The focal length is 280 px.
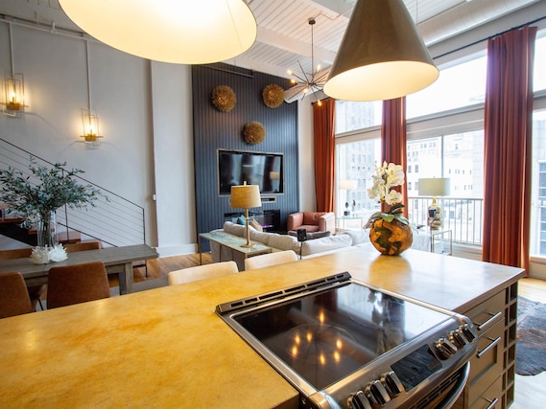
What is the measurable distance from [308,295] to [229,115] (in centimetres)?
561

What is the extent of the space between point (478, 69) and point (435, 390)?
5.25 metres

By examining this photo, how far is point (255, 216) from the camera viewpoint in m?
6.52

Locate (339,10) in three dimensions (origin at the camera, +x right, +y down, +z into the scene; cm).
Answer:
(93, -272, 383)

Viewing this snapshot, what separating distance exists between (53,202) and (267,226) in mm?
4604

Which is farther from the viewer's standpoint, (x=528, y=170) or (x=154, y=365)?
(x=528, y=170)

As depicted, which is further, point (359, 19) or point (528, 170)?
point (528, 170)

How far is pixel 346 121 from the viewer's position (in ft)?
22.5

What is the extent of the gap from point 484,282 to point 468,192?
4.15 meters

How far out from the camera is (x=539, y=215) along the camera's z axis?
378 centimetres

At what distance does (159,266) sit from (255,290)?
423 centimetres

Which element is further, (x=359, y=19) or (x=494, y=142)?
(x=494, y=142)

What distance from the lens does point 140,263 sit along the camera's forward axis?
5033mm

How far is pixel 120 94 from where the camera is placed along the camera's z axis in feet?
17.5

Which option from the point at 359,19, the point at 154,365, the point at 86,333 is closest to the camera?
the point at 154,365

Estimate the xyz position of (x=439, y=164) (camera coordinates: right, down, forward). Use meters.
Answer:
(3.01, -0.73, 4.88)

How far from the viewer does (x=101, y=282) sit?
229 centimetres

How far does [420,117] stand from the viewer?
4945mm

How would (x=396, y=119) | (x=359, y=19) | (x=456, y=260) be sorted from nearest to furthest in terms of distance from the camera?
(x=359, y=19) → (x=456, y=260) → (x=396, y=119)

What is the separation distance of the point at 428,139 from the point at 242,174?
3861 mm

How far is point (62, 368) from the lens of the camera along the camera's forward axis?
75 centimetres

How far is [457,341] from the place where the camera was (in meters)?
0.86

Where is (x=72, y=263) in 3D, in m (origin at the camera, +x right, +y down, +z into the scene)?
(-1.82, 0.54, 2.62)
